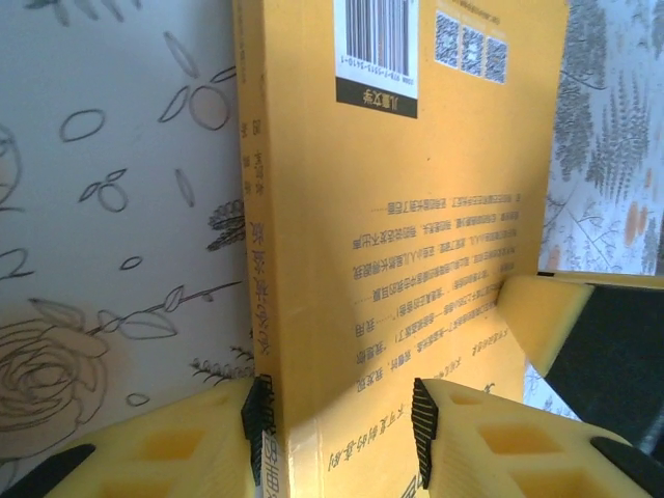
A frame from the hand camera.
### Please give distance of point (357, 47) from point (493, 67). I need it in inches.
~2.6 inches

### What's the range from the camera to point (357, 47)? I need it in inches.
~3.7 inches

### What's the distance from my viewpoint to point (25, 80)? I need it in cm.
~6.7 centimetres

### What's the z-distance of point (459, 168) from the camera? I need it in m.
~0.130 metres

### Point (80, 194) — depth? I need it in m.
~0.074 metres

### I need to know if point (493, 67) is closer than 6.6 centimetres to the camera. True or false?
false

